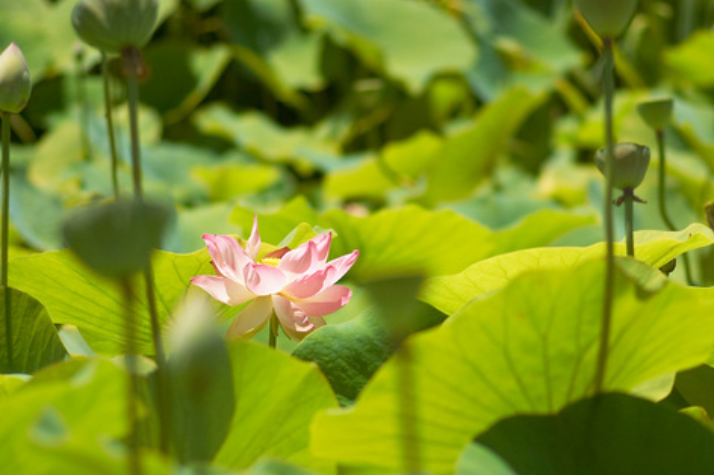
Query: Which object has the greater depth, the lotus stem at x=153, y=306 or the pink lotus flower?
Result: the pink lotus flower
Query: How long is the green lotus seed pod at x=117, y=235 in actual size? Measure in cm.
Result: 8 centimeters
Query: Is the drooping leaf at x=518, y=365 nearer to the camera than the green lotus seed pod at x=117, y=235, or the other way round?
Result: the green lotus seed pod
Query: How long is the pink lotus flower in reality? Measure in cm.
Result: 19 centimeters
